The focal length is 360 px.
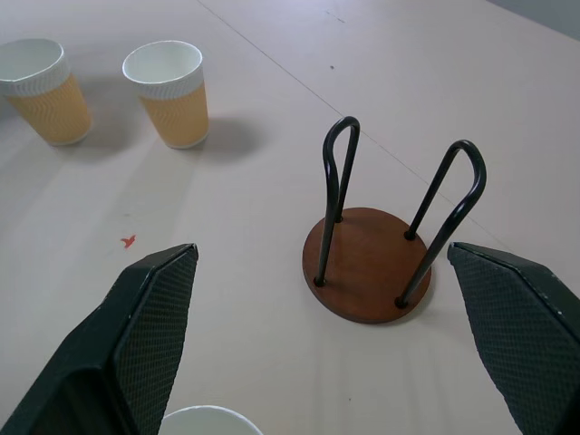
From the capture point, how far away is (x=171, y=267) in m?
0.08

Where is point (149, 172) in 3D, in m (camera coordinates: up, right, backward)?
(0.045, -0.136, -0.359)

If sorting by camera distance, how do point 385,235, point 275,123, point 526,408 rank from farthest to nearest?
point 275,123, point 385,235, point 526,408

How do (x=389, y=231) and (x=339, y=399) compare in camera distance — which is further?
(x=389, y=231)

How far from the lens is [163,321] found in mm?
76

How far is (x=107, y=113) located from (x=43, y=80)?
3.52 inches

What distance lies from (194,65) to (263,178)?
0.13m

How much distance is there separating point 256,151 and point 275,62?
0.564 ft

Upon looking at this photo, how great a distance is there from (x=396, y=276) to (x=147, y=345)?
246mm

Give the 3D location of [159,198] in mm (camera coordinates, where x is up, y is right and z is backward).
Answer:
(18, -120, -339)

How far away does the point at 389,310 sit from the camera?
0.882 feet

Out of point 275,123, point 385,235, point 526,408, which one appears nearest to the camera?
point 526,408

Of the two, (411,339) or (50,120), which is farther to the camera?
(50,120)

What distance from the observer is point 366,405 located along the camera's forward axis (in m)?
0.24

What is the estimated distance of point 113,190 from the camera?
1.132 feet

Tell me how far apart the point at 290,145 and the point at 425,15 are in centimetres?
37.7

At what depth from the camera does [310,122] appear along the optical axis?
16.08 inches

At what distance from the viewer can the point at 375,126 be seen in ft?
1.34

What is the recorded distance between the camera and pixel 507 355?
0.08 metres

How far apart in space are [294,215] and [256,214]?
3.5 centimetres

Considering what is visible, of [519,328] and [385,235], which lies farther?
[385,235]

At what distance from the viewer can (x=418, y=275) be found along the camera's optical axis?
0.24m

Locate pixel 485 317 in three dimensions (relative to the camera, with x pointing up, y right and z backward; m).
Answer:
(-0.024, 0.048, -0.085)
